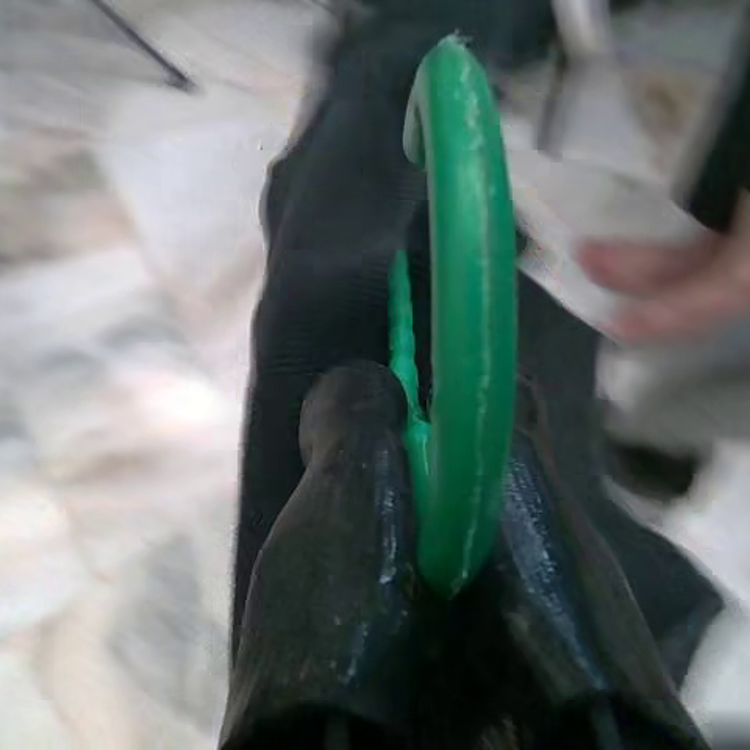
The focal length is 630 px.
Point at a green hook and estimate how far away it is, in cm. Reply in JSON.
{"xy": [458, 452], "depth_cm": 5.3}
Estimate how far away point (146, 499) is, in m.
0.857
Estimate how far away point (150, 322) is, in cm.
95.2
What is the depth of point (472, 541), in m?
0.055
